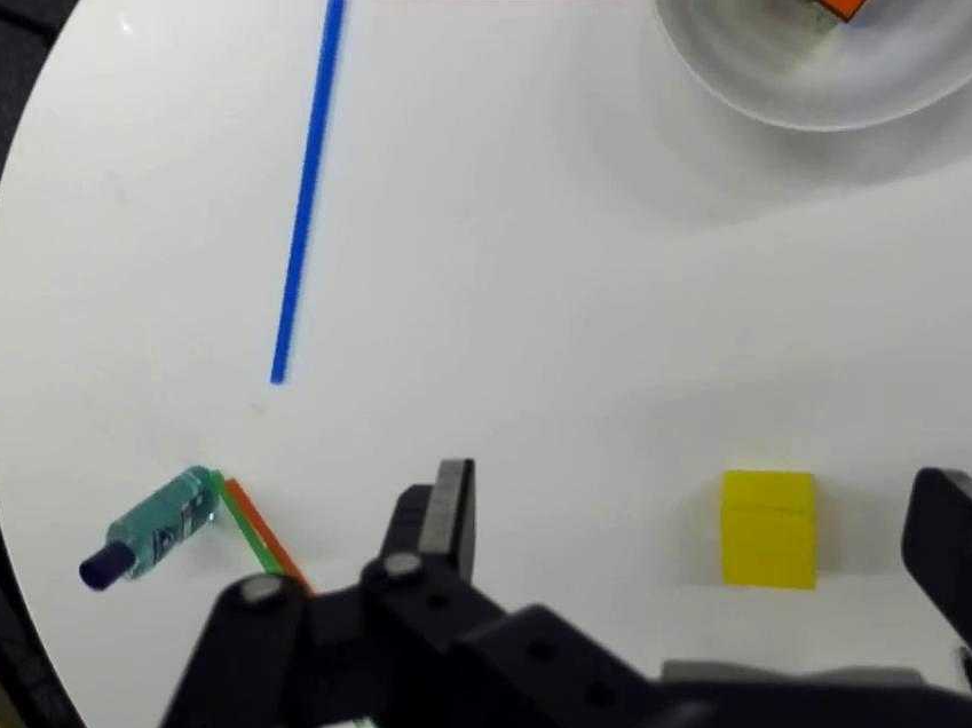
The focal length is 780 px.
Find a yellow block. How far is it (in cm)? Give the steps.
Position in the image: (768, 536)
Endpoints: (766, 586), (769, 472)
Size in pixels = √((769 − 766)² + (586 − 472)²) = 114 px
Real size ≈ 6.6 cm
Distance = focal length × real size ÷ size in pixels = 780 × 6.6 ÷ 114 = 45.2 cm
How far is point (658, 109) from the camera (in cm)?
41.6
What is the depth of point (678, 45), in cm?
35.2
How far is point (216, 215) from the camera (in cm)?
52.4
